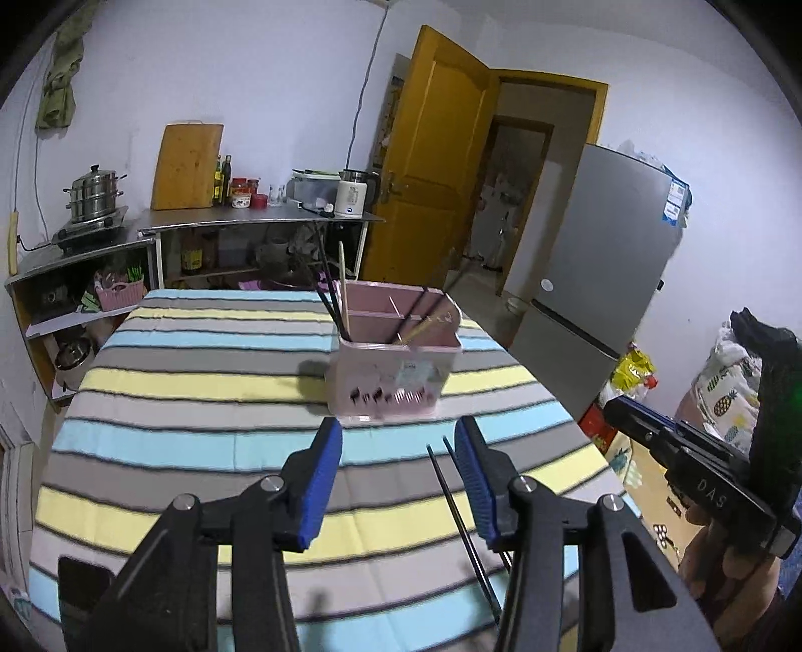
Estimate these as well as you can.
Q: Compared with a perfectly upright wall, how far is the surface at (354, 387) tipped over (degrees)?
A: Roughly 1 degree.
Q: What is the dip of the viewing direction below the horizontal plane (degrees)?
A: Roughly 29 degrees.
